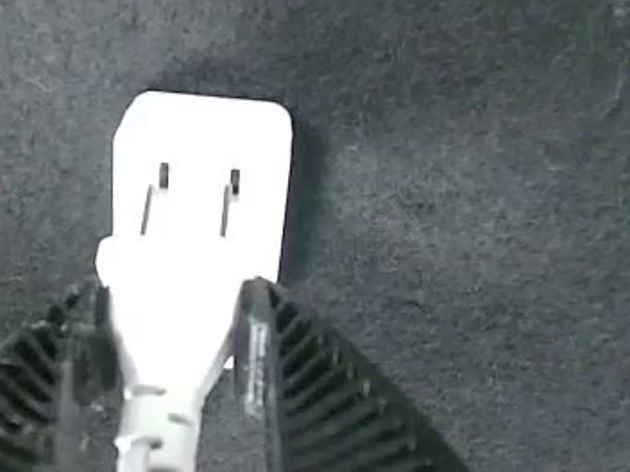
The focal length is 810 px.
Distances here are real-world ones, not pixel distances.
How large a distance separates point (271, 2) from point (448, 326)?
79mm

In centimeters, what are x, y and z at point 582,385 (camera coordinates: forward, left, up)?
(18.8, -5.8, -3.2)

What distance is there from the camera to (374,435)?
0.100m

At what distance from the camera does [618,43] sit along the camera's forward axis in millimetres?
146

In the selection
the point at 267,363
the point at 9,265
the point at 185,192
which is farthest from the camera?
the point at 9,265

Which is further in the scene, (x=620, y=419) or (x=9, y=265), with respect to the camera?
(x=620, y=419)

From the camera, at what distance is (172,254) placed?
5.22 inches

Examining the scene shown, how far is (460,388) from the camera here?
0.612 feet

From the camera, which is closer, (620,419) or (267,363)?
(267,363)

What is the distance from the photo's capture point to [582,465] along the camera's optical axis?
201 mm

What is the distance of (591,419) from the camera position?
19.3 centimetres

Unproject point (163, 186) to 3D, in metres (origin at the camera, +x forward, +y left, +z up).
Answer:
(0.138, 0.026, 0.008)

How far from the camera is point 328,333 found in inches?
4.67

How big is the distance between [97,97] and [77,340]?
52mm

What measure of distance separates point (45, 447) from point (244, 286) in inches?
1.82

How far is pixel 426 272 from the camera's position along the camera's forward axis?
170mm

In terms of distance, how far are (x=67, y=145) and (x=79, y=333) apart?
0.049m

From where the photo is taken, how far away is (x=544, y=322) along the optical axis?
178 millimetres

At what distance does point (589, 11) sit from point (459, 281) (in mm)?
58

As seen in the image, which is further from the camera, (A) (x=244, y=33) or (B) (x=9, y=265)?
(B) (x=9, y=265)

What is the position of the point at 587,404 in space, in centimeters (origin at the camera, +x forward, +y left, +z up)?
(19.1, -6.0, -3.7)

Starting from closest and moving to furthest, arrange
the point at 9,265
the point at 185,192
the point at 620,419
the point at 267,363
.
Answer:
the point at 267,363, the point at 185,192, the point at 9,265, the point at 620,419
